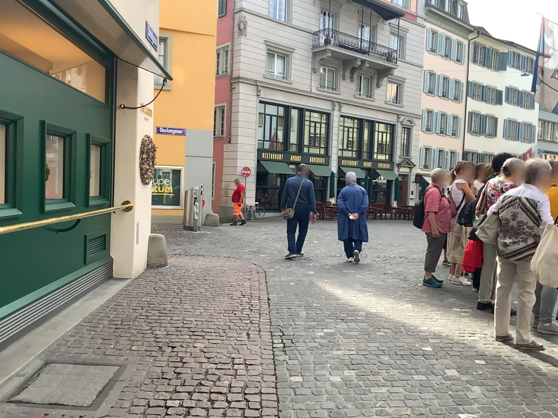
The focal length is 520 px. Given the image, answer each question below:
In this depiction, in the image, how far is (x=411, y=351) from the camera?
416 cm

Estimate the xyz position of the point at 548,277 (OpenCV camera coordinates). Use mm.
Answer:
(1872, 477, 3663)

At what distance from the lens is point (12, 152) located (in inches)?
167

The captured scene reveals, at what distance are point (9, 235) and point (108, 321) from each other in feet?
4.08

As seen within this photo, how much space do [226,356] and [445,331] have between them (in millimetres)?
1989

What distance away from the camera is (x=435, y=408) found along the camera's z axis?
315 cm

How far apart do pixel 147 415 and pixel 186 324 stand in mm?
1798

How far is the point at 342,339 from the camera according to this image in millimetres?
4485

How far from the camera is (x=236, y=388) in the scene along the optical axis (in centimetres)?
341

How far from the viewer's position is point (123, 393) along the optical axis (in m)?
3.26

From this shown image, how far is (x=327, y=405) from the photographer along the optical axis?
3.20 meters

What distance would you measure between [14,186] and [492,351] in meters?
4.05

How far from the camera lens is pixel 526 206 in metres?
4.27

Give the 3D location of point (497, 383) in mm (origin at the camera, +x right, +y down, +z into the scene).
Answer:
(1451, 1162, 3512)

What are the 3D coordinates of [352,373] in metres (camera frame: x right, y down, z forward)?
(0.51, 1.16, 3.71)

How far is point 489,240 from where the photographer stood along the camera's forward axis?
4687 mm
